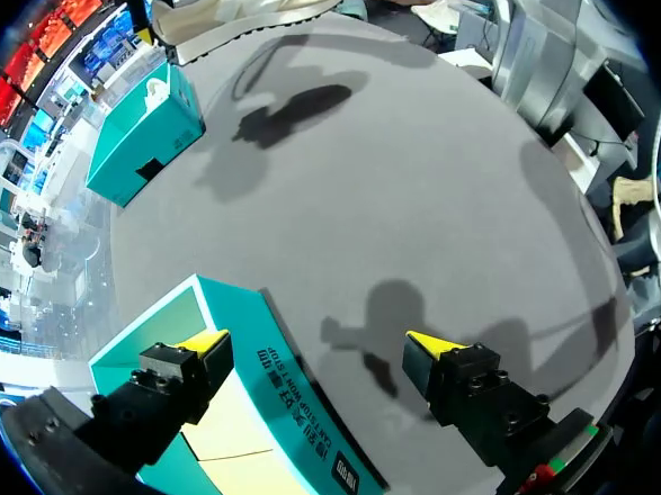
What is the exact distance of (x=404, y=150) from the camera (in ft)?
1.14

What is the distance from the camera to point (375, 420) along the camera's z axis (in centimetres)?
24.8

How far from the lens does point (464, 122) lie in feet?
1.14

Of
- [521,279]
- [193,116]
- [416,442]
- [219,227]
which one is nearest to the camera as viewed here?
[416,442]

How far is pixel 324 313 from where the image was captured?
0.30 m

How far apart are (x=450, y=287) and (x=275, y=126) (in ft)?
1.34

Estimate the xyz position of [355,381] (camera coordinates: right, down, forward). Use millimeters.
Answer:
(32, 171, 269)

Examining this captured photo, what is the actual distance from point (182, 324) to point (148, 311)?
0.207 ft

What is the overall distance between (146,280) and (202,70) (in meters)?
0.74

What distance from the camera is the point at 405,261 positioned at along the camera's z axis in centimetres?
30.1

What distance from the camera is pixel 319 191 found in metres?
0.35

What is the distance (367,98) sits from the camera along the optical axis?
1.294 ft

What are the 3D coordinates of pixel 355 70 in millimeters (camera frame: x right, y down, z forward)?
(56, -401, 429)

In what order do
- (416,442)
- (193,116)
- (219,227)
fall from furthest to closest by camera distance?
(193,116)
(219,227)
(416,442)

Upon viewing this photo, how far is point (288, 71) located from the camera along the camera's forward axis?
1.531 feet

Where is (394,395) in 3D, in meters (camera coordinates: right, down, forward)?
(0.082, 0.189, 0.255)

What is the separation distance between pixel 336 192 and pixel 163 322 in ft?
0.95

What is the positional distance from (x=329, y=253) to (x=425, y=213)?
146mm

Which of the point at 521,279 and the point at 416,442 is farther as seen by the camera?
the point at 521,279

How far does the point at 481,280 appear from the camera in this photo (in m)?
0.28

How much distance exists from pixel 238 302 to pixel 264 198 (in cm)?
18.5

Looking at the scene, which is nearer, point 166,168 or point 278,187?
point 278,187

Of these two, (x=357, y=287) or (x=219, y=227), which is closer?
(x=357, y=287)
